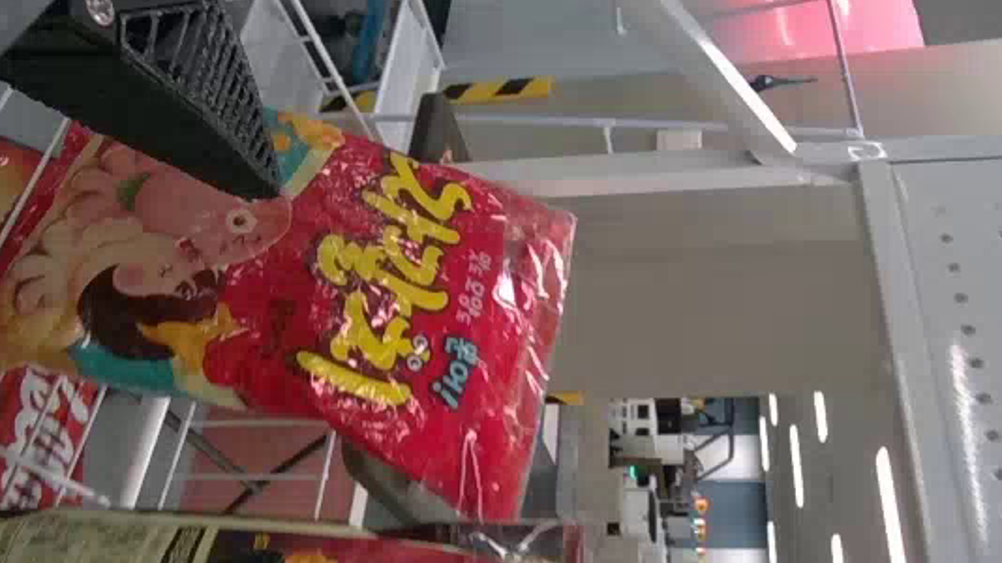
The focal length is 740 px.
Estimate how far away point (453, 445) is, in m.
0.285
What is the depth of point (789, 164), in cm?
35.7
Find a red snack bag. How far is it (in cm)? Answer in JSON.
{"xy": [381, 301], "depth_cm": 28.3}
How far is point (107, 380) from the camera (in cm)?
27.0
